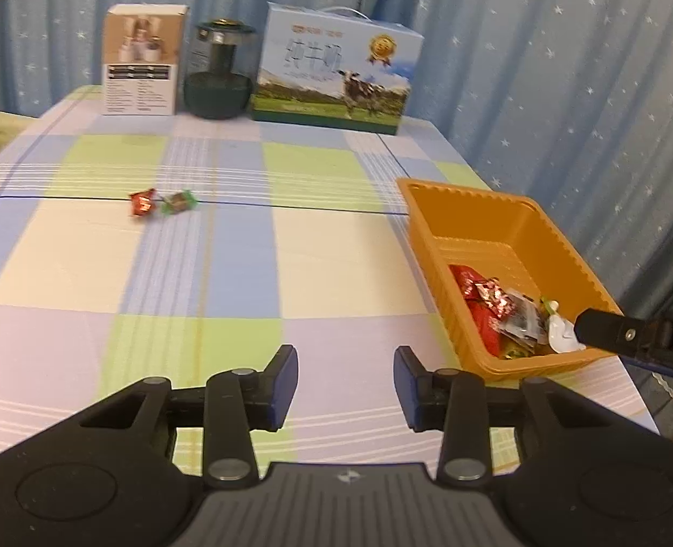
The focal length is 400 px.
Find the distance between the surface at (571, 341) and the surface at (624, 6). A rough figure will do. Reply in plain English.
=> The distance is about 89cm.
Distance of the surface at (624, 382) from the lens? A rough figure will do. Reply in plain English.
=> It's about 37cm away.
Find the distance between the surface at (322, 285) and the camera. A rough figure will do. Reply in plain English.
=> 40cm from the camera.
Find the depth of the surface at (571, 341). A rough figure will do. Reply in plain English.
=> Close to 35cm.
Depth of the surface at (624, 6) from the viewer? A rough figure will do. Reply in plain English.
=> Close to 62cm.
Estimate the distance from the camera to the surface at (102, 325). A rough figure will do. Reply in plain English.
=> The depth is 30cm.
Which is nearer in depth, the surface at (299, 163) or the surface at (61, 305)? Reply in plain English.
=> The surface at (61, 305), I think.
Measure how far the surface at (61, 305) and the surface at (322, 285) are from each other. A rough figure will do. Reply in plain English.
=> Roughly 25cm in a straight line.
